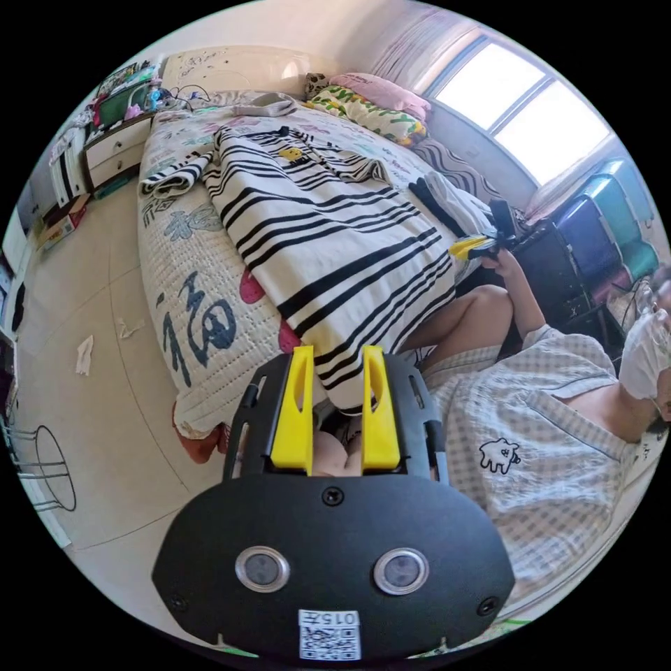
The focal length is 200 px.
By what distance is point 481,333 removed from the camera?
0.459 m

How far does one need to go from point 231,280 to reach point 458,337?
0.569 meters

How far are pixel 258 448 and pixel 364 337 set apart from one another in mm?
162

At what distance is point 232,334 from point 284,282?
6.7cm

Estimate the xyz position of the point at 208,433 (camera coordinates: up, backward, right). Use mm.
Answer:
(-122, -210, -173)

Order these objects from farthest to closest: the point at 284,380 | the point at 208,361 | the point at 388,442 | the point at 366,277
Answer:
1. the point at 366,277
2. the point at 208,361
3. the point at 284,380
4. the point at 388,442

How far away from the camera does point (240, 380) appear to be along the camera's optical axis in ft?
0.522

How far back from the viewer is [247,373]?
16.0 centimetres

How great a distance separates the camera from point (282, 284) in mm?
175

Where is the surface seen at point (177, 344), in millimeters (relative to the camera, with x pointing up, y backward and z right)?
(-4, -155, -159)

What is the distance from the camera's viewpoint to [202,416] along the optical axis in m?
0.169

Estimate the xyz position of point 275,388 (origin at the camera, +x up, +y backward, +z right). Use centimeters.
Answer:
(-2.2, -8.7, -3.0)

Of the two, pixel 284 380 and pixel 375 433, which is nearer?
pixel 375 433

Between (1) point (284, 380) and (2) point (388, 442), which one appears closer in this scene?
(2) point (388, 442)

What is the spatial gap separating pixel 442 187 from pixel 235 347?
66.9 cm

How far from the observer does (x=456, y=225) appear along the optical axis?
464mm

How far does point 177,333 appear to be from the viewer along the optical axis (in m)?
0.156

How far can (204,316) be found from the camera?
0.157 m

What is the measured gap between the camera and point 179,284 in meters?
0.161

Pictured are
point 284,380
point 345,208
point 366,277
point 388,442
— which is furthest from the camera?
point 345,208

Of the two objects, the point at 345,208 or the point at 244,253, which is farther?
the point at 345,208

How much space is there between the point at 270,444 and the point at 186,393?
16.2 centimetres

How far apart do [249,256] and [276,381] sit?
0.147 metres
